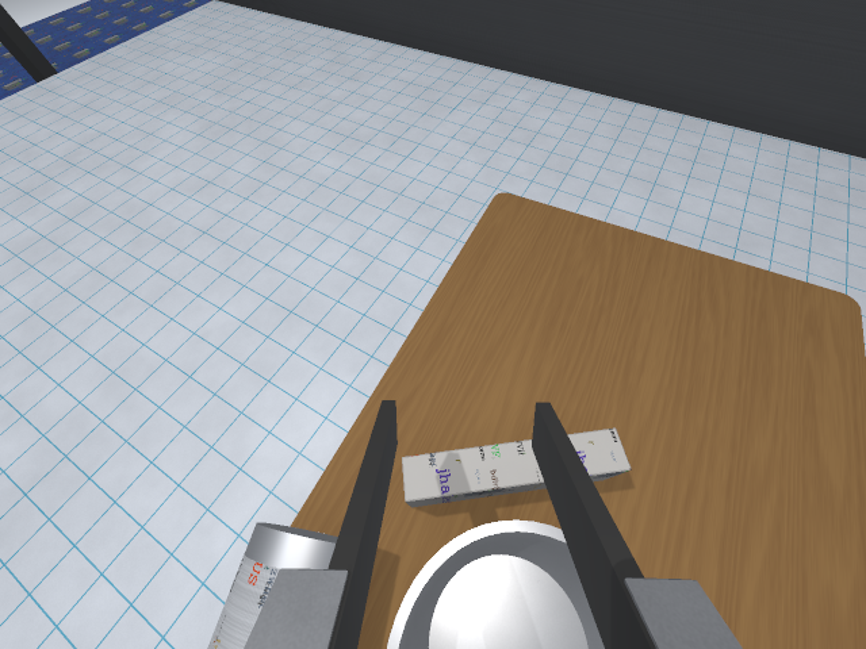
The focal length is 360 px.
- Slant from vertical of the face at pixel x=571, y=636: 90 degrees
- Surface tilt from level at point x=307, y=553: 16 degrees
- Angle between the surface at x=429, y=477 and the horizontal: 0 degrees
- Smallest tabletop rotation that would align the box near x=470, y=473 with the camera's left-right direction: 7 degrees
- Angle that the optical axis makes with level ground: 59 degrees
